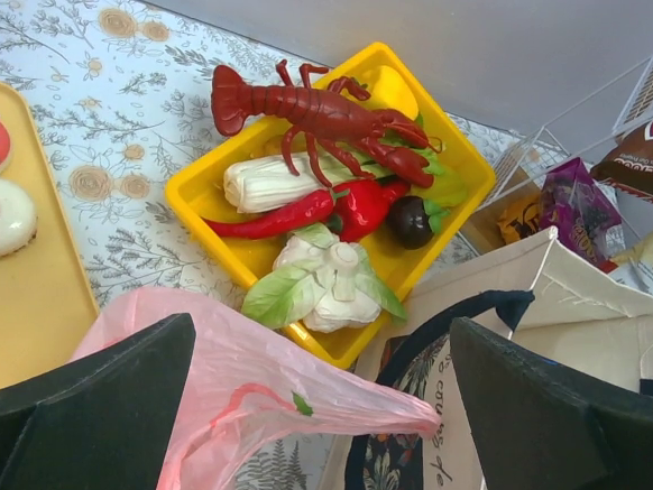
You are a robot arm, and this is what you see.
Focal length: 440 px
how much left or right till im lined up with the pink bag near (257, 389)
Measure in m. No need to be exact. Centering the tool tip on the pink bag near (257, 389) calls for a sideways translation of 0.05 m to the left.
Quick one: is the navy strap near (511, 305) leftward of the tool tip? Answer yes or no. no
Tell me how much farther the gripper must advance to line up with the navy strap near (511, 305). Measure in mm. The approach depth from the fingertips to the navy strap near (511, 305) is about 85 mm.
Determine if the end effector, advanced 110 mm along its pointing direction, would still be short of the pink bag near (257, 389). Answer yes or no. no
